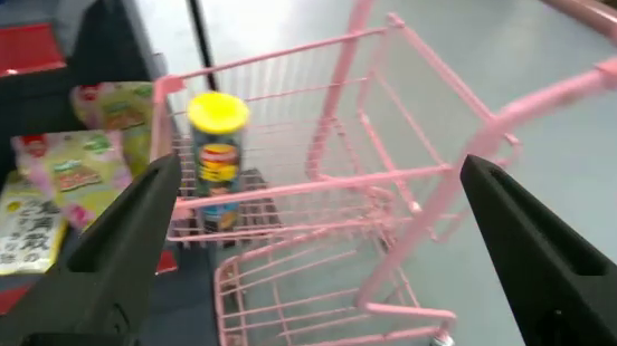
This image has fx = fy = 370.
the cart at pixel (218, 155) → the spot at pixel (244, 20) length:
2.16 metres
nearest pick (the cart at pixel (218, 155), the spot at pixel (244, 20)):
The cart at pixel (218, 155)
lens-to-spot at pixel (501, 75) distance:
2.22 metres
measured depth of the spot at pixel (28, 194):
0.69 metres
